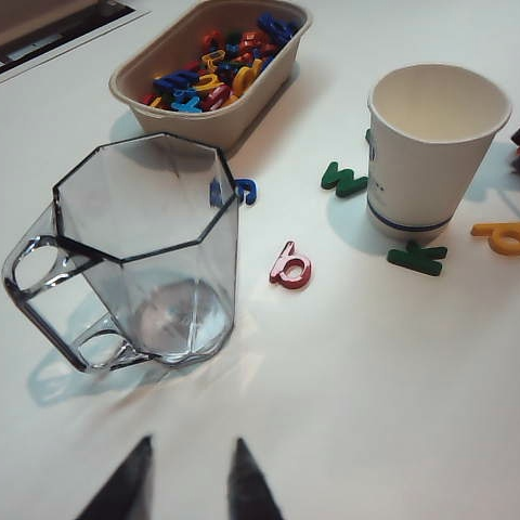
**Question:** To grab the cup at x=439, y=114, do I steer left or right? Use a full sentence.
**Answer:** The cup at x=439, y=114 is positioned to the gripper's right.

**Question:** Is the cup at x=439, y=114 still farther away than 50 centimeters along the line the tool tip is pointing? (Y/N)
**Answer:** N

